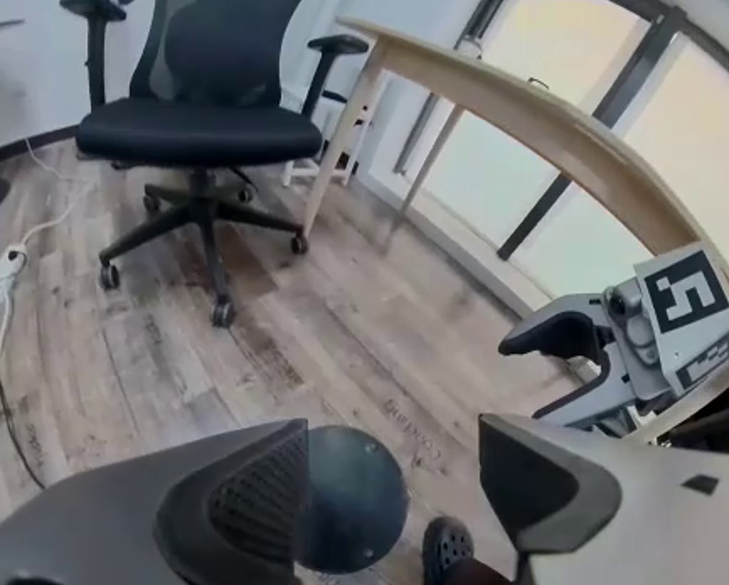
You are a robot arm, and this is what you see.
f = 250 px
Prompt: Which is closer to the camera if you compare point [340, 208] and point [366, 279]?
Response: Point [366, 279]

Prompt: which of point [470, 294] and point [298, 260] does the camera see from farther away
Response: Point [470, 294]

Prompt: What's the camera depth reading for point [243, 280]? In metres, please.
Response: 0.775 meters

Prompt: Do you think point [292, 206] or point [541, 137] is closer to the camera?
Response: Point [541, 137]

